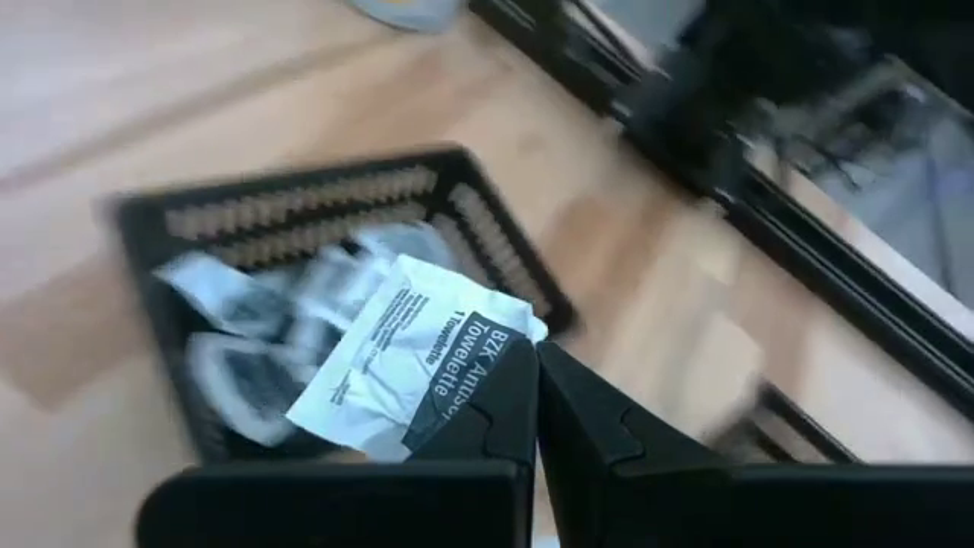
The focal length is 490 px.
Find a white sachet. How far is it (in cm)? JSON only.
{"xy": [411, 363], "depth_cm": 11.4}
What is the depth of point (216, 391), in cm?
18.4
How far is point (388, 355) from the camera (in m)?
0.115
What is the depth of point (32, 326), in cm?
18.4
